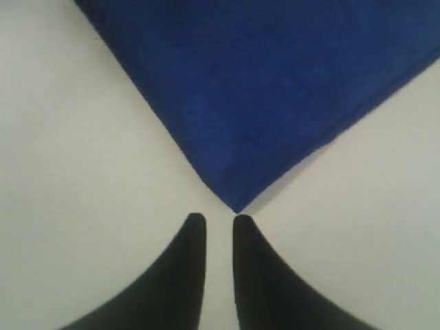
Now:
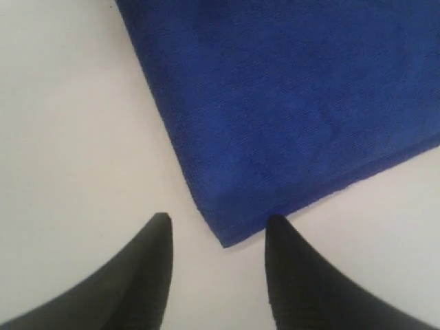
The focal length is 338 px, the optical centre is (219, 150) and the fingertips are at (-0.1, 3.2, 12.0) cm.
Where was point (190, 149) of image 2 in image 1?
[188, 137]
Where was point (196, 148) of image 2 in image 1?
[192, 135]
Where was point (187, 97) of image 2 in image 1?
[175, 95]
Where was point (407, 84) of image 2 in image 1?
[365, 36]
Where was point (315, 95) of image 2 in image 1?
[285, 65]
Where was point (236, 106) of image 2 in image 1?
[218, 92]
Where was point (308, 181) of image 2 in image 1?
[296, 141]
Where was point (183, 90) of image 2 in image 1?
[171, 89]
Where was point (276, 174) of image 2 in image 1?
[267, 141]
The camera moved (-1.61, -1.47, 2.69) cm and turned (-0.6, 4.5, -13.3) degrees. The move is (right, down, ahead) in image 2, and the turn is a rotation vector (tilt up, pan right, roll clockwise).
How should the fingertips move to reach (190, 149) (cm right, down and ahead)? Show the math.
Same point in image 1: (188, 137)
Lens distortion: small
Corrected for the turn = (188, 137) rotated by (0.6, -4.5, 13.3) degrees = (165, 123)
Shift in y = 123 - 149 = -26 px
Pixels from centre = 123 - 150 = -27 px
Depth = (focal length × move down - pixels from centre × move ahead) / shift = (338 × (-1.47) - (-27) × 2.69) / (-26) = (-496.86 - (-72.63)) / (-26) = -424.23 / (-26) = 16.3 cm
Right of the camera = (x - centre x) × depth / focal length = (190 - 219) × 16.3 / 338 = -1.4 cm
Down from the camera = (y - centre y) × depth / focal length = (149 - 150) × 16.3 / 338 = 0.0 cm
Offset = (right, down, depth) - fingertips = (-1.4, 0.0, 16.3) - (-0.1, 3.2, 12.0) = (-1.3, -3.2, 4.3) cm
Would closing now pinch that exact spot? no
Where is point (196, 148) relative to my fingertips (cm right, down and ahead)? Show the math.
Same point in image 1: (192, 135)
Lens distortion: small
Corrected for the turn = (192, 135) rotated by (0.6, -4.5, 13.3) degrees = (170, 122)
Shift in x = 170 - 196 = -26 px
Pixels from centre = 170 - 219 = -49 px
Depth = (focal length × move right - pixels from centre × move ahead) / shift = (338 × (-1.61) - (-49) × 2.69) / (-26) = (-544.18 - (-131.81)) / (-26) = -412.37 / (-26) = 15.9 cm
Right of the camera = (x - centre x) × depth / focal length = (196 - 219) × 15.9 / 338 = -1.1 cm
Down from the camera = (y - centre y) × depth / focal length = (148 - 150) × 15.9 / 338 = -0.1 cm
Offset = (right, down, depth) - fingertips = (-1.1, -0.1, 15.9) - (-0.1, 3.2, 12.0) = (-1.0, -3.3, 3.9) cm
Would closing now pinch that exact spot? no
